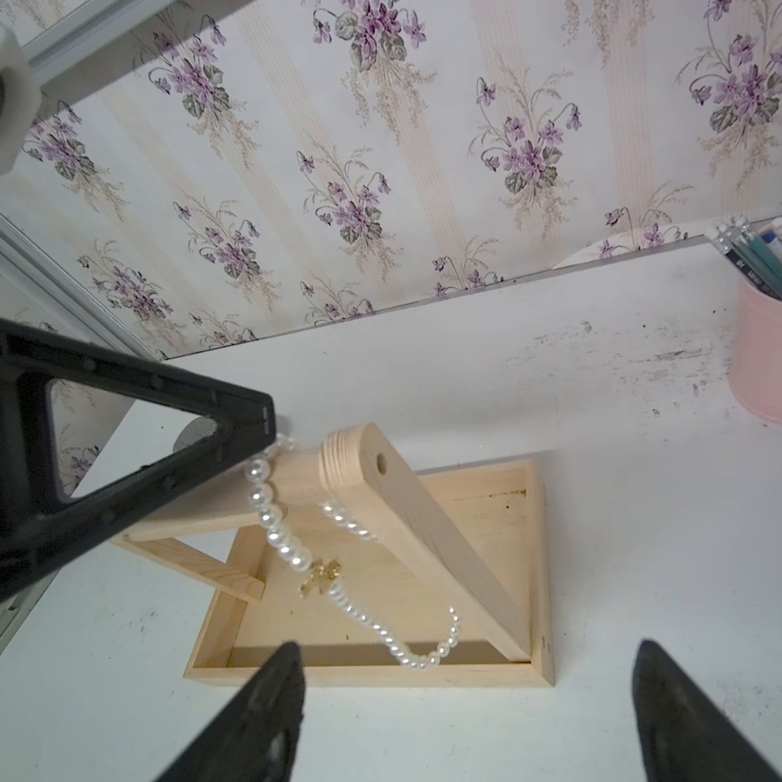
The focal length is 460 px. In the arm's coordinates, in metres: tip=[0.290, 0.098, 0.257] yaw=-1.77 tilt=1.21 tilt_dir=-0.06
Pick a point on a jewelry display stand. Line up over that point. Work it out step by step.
Jewelry display stand: at (456, 552)
Going straight down, the gripper lands at: (608, 779)
Error right in the image ≈ -0.032 m
Error up in the image ≈ 0.064 m
Image right, in the arm's axes = (cos(yaw), sin(yaw)) = (cos(-1.77), sin(-1.77)) = (-0.198, -0.980)
Image up, in the arm's axes = (-sin(yaw), cos(yaw)) = (0.980, -0.198)
Move = error right × image right + error up × image up = -0.032 × (-0.198, -0.980) + 0.064 × (0.980, -0.198) = (0.069, 0.019) m
Goal = tip + move = (0.290, 0.098) + (0.069, 0.019) = (0.359, 0.117) m
Distance to move = √(0.069² + 0.019²) = 0.072 m
Lined up before moving (within 0.02 m)? 0.072 ≥ 0.02, so no
